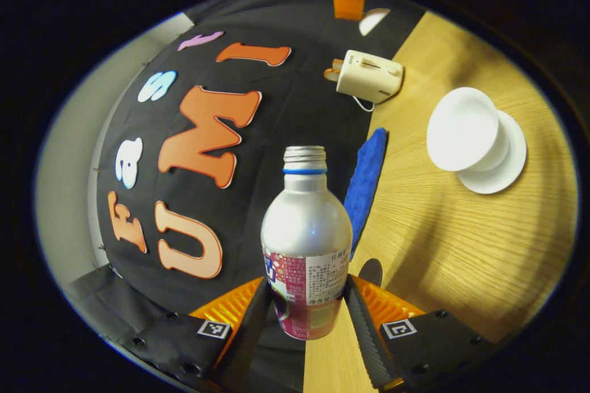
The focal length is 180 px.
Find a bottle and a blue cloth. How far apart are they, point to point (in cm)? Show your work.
Bottle: pixel (305, 225), depth ≈ 9.2 cm
Blue cloth: pixel (370, 154), depth ≈ 39.1 cm
Offset across the image ≈ 21.5 cm
Depth offset = 39.1 - 9.2 = 29.9 cm
Straight-line distance = √(offset across the image² + depth offset²) = √(21.5² + 29.9²) = 36.8 cm
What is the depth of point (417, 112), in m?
0.233
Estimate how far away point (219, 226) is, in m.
0.517
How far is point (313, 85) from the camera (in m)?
0.468
